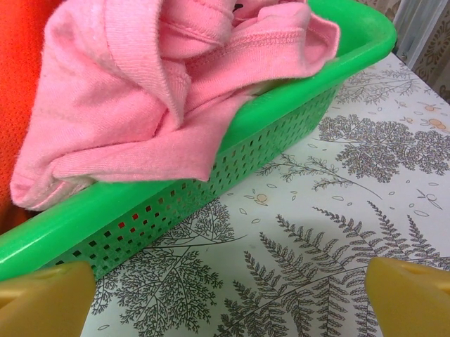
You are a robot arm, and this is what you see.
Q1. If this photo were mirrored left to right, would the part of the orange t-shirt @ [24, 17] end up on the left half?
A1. No

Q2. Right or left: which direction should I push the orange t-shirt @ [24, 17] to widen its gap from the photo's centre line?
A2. Left

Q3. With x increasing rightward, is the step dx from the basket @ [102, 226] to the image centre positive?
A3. Yes

